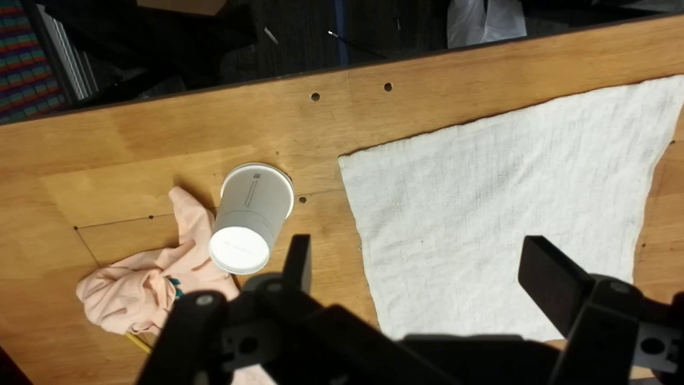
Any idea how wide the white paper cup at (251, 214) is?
6.9 centimetres
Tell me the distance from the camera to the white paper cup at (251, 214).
39.7 centimetres
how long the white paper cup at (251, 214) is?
13.4 centimetres
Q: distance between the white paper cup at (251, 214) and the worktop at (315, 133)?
12.4 centimetres
